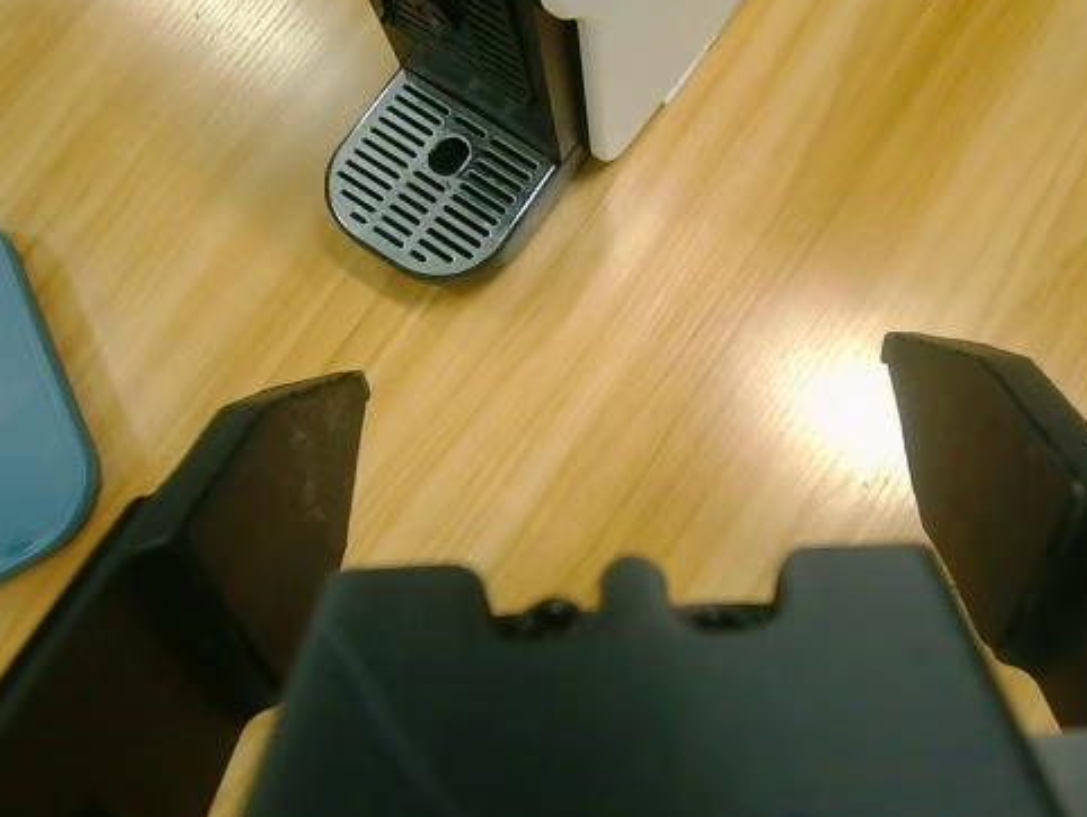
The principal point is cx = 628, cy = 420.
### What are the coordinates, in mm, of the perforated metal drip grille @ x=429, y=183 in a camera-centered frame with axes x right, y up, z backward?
[-85, 101, -285]

